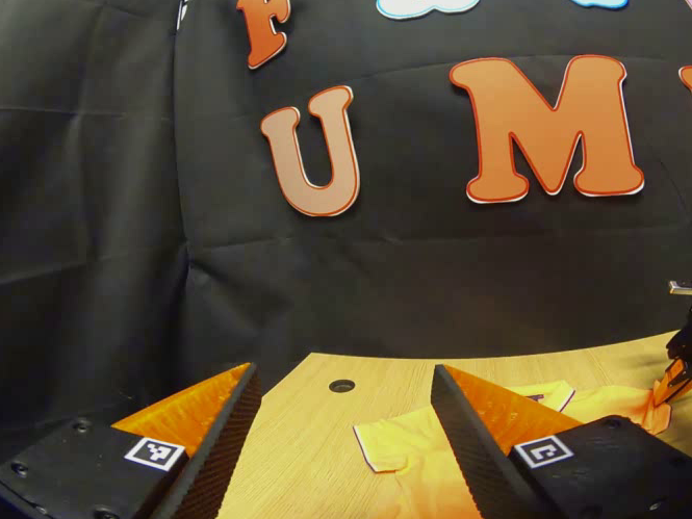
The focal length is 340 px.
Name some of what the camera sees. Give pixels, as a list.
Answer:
- shirt [407,512]

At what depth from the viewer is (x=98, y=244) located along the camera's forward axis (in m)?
0.627

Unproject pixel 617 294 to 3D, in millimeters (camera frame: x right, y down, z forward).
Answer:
(572, 104, 529)

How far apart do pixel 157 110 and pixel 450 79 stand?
2.579 ft

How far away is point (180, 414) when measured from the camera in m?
0.102

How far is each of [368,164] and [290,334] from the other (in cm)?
54.5

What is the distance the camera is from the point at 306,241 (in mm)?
782

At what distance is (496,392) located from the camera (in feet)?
0.394

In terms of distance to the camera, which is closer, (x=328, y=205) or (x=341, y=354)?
(x=328, y=205)

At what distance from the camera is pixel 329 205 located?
2.407 feet

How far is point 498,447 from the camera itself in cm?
8.1

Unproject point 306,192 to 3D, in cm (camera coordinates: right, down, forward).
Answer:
(-9.1, -17.3, 74.8)

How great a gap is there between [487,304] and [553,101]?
49.2 cm

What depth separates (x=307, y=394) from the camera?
2.132 ft

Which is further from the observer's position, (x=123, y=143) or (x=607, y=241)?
(x=123, y=143)

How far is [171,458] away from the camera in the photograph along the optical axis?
0.069m

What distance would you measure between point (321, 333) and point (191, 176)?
60.3 cm

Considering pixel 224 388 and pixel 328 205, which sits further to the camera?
pixel 328 205
